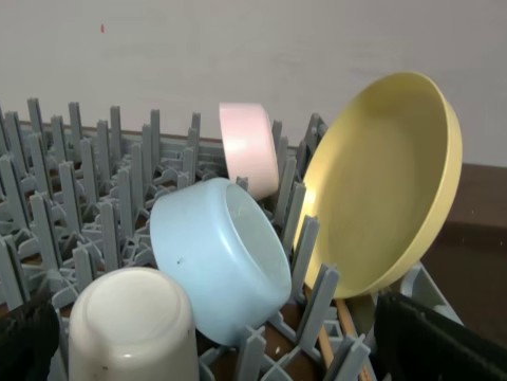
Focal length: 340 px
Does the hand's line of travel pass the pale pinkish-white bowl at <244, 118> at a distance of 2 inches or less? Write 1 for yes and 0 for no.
1
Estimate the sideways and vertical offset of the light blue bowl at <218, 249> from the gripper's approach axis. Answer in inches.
Right: 0.1 inches; down: 1.8 inches.
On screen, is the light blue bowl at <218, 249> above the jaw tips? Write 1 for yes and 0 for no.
1.
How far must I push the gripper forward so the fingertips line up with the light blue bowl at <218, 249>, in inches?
3.6 inches.
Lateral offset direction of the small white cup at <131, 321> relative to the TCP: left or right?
Left.
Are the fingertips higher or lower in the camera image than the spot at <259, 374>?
Higher.
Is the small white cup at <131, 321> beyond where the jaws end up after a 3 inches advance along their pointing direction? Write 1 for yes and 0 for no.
0
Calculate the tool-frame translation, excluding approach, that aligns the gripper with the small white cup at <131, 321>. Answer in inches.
Left: 1.4 inches; down: 2.0 inches.
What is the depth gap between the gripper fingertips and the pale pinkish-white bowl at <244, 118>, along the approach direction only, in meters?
0.274 meters.
